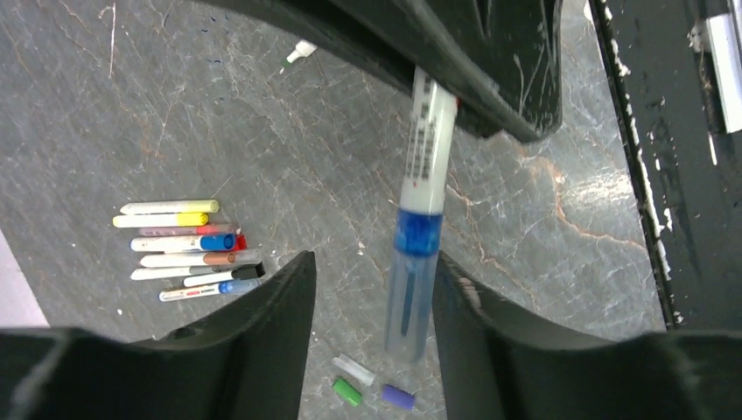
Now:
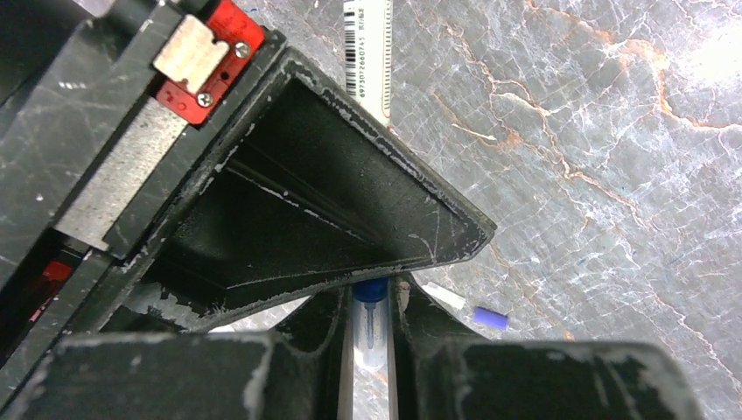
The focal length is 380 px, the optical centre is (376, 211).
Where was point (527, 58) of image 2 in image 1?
[459, 154]
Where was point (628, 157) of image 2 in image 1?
[532, 250]
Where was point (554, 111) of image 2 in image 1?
[477, 202]
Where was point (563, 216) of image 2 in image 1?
hidden
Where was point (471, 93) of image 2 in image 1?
hidden
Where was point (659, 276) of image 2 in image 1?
hidden
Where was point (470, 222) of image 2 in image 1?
moved
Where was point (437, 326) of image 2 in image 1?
on the gripper
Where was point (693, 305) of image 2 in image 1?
hidden
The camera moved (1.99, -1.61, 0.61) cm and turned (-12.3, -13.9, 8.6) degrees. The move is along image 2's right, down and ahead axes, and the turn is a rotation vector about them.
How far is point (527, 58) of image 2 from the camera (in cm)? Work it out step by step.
Same point in image 1: (459, 154)
Lens distortion: small
Without the rotation = (459, 154) rotated by (12.3, 13.9, -8.6) degrees = (554, 35)
Parallax in x = 554 − 527 = 27 px
Pixels from centre = 554 − 376 = 178 px
Depth = (focal length × move right − pixels from centre × move ahead) / parallax = (380 × 1.99 − 178 × 0.61) / 27 = (756.2 − 108.58) / 27 = 647.62 / 27 = 24.0 cm
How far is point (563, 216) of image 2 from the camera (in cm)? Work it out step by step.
Same point in image 1: hidden, so can't triangulate
Depth by eye ≈ 28.2 cm
